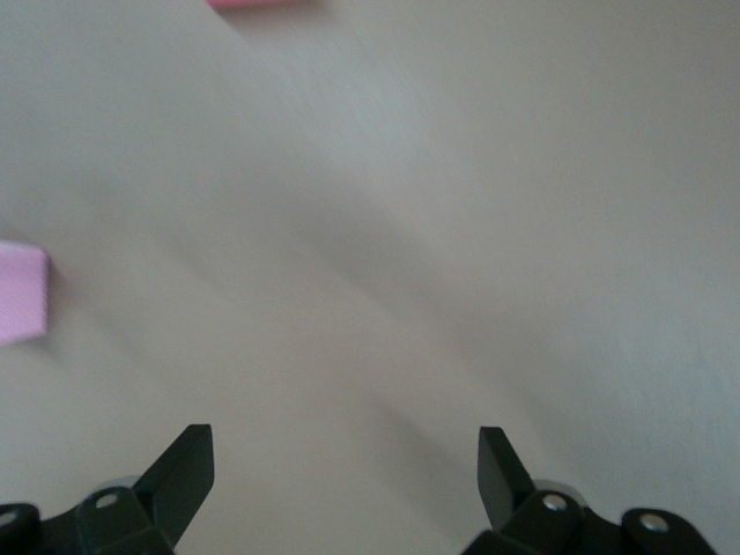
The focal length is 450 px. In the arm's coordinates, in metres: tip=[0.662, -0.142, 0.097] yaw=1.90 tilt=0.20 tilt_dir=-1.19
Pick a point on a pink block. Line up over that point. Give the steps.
Pink block: pixel (24, 263)
Going straight down, the gripper lands at: (390, 371)
Offset right in the picture ≈ -0.245 m
Offset up in the picture ≈ 0.067 m
Picture right, in the arm's axes = (cos(yaw), sin(yaw)) = (cos(1.90), sin(1.90)) = (-0.323, 0.946)
Picture up, in the arm's axes = (-sin(yaw), cos(yaw)) = (-0.946, -0.323)
Move = offset right * picture right + offset up * picture up = -0.245 * (-0.323, 0.946) + 0.067 * (-0.946, -0.323) = (0.016, -0.253) m
New position = tip + move = (0.662, -0.142) + (0.016, -0.253) = (0.678, -0.395) m
Distance to move = sqrt(0.016^2 + (-0.253)^2) = 0.254 m
Lined up already (within 0.02 m)? 0.254 >= 0.02, so no
